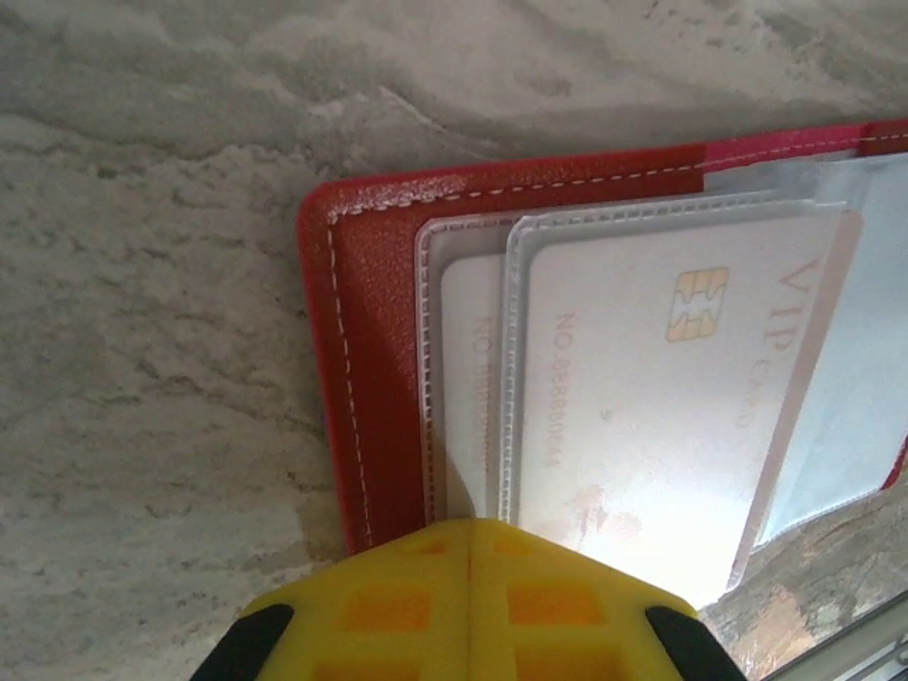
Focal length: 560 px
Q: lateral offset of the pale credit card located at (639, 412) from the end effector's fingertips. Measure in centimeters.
2.9 cm to the right
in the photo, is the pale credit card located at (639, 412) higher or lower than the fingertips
higher
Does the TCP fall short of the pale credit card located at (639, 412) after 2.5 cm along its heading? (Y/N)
N
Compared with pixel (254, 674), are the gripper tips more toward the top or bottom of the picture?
top
